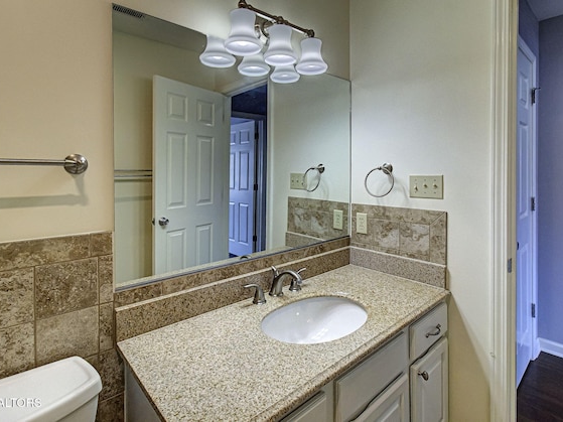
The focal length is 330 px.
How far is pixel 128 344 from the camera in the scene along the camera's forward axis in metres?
0.97

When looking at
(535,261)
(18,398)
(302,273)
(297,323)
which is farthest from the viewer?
(535,261)

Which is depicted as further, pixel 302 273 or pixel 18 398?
pixel 302 273

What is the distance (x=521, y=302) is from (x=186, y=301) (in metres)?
2.13

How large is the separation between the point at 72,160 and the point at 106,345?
542 mm

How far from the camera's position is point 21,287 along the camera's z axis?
828 millimetres

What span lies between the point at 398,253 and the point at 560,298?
1.64 metres

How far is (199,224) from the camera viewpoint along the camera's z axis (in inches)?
50.2

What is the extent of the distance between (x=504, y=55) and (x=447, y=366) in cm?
132

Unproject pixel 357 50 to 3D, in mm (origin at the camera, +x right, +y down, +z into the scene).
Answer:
(405, -860, 1799)

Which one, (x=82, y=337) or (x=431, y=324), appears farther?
(x=431, y=324)

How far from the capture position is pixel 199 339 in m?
1.00

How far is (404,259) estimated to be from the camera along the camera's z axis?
5.31 feet

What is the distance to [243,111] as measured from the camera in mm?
1413

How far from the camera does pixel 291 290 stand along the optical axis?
1417 millimetres

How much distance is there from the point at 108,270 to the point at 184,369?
37cm

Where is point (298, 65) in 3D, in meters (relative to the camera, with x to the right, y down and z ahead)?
(0.08, -0.67, 1.55)

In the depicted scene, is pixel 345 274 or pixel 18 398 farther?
pixel 345 274

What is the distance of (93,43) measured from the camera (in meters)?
0.95

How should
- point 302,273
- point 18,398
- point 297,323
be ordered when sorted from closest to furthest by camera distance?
point 18,398, point 297,323, point 302,273

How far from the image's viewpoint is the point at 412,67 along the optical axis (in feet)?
5.19

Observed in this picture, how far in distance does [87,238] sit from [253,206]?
703mm

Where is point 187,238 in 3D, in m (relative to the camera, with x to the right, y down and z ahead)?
(-0.35, 0.10, 1.23)
